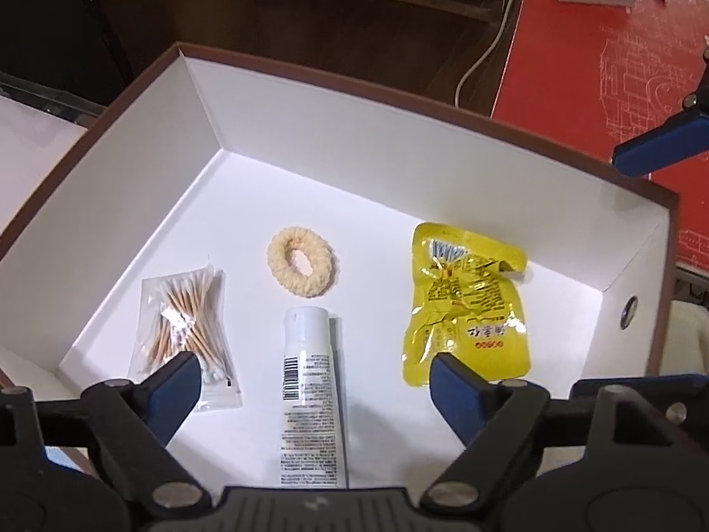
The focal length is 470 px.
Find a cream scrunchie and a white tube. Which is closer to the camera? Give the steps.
Cream scrunchie: pixel (294, 238), depth ~ 33.1 cm
White tube: pixel (311, 426), depth ~ 25.8 cm
Comparison: 25.8 < 33.1
Closer: white tube
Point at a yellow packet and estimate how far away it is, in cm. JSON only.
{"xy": [466, 309], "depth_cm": 28.7}
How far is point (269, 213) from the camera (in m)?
0.363
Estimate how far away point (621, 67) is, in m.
0.529
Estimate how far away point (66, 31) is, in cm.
81.6
